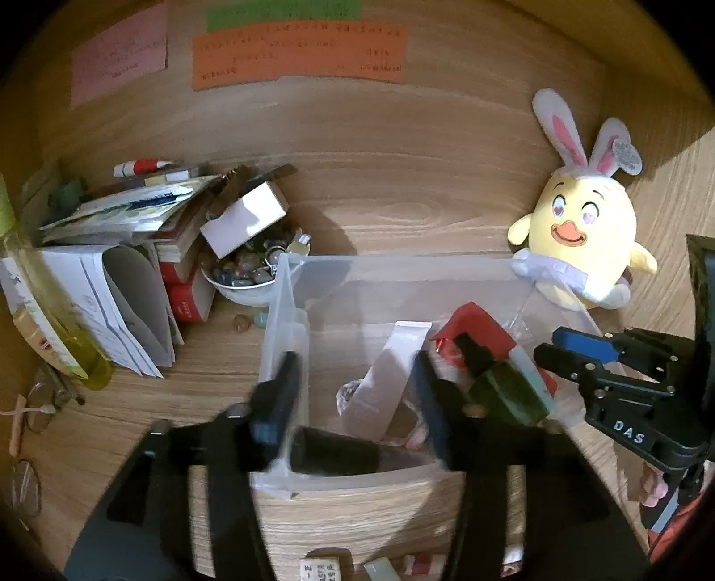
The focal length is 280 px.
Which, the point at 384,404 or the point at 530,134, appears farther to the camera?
the point at 530,134

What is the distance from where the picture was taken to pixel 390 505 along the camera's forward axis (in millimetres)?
139

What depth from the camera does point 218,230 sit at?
208 millimetres

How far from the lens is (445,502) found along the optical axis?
13.9 centimetres

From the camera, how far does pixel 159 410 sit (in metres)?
0.170

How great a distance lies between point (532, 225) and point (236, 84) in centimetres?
38.1

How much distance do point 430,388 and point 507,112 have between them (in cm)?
32.1

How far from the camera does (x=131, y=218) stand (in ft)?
0.446

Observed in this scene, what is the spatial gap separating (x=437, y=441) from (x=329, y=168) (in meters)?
0.263

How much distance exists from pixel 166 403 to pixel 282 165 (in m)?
0.251

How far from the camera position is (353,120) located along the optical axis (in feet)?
0.774

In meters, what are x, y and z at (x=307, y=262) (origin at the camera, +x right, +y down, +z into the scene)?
(-0.038, -0.021, 0.206)

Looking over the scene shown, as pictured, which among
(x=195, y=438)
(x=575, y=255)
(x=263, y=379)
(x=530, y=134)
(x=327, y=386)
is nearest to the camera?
(x=195, y=438)

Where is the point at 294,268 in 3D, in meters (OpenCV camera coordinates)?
(-0.048, -0.016, 0.206)

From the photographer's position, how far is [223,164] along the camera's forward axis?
0.780 feet

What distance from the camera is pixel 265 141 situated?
23.4cm

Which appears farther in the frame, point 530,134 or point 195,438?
point 530,134

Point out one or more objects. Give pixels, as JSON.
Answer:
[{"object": "dark tube", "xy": [335, 452]}]
